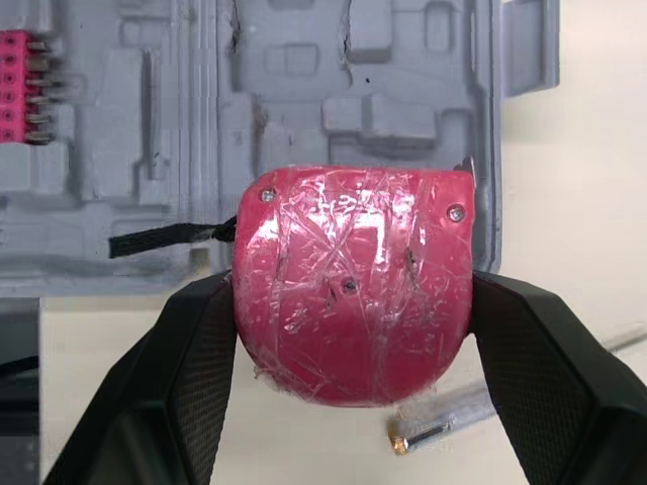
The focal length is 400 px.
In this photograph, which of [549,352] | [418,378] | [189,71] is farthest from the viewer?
[189,71]

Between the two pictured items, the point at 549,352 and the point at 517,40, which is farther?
the point at 517,40

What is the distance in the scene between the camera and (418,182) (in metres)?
0.094

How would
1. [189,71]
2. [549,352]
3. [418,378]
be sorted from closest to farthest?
[549,352]
[418,378]
[189,71]

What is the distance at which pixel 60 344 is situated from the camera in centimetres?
17.4

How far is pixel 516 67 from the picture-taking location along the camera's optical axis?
162 millimetres

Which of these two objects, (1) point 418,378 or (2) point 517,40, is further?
(2) point 517,40

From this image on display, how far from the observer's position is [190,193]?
0.159 meters

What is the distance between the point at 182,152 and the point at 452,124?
0.384 ft

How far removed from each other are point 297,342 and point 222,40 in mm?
138

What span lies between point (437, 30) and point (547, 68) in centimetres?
5.1

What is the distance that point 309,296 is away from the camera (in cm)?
8.9

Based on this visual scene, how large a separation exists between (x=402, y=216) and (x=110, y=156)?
0.129 meters

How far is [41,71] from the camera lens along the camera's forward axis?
0.547 ft

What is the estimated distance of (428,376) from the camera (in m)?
0.089

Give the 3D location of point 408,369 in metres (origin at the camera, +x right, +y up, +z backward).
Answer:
(0.019, -0.027, -0.089)

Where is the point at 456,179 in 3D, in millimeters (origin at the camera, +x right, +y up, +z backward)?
(33, 17, -96)

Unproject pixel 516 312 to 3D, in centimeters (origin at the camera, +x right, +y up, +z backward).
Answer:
(3.9, -1.3, -7.8)

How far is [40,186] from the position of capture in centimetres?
16.2

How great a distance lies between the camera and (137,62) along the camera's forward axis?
161mm

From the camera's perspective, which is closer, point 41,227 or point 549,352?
point 549,352

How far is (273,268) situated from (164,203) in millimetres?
97

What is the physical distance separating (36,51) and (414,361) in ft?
0.643
